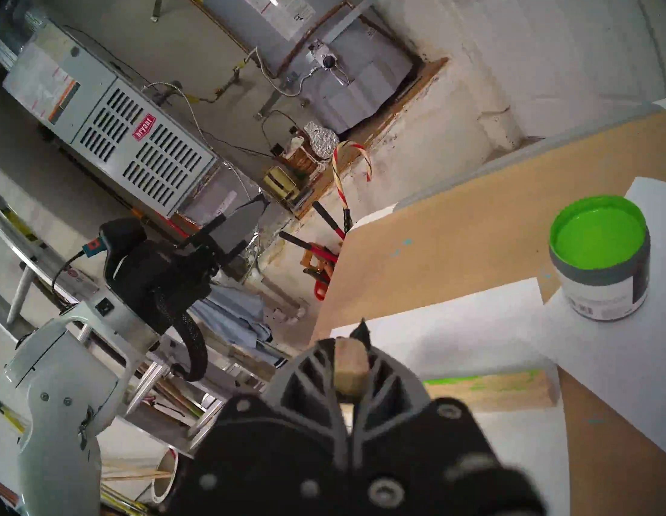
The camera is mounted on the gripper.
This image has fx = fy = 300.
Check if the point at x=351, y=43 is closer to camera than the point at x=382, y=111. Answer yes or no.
Yes
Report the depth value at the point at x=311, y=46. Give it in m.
1.27 m
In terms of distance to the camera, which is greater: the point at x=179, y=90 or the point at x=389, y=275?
The point at x=179, y=90
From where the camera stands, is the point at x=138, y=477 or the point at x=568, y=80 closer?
The point at x=568, y=80
